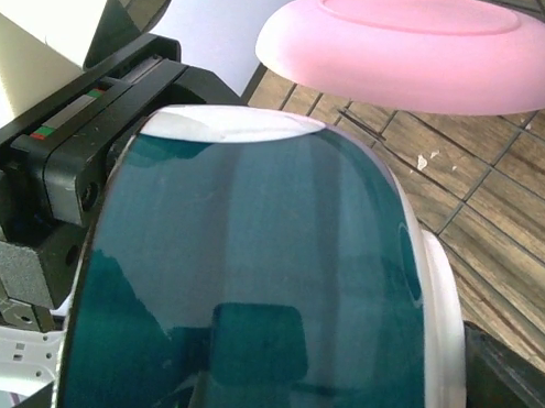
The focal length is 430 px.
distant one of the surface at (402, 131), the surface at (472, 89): The surface at (402, 131)
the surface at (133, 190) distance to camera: 7.9 centimetres
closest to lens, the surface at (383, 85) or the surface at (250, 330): The surface at (250, 330)
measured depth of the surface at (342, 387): 6.6 centimetres
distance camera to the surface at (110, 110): 12.2 centimetres
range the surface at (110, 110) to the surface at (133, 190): 5.3 centimetres
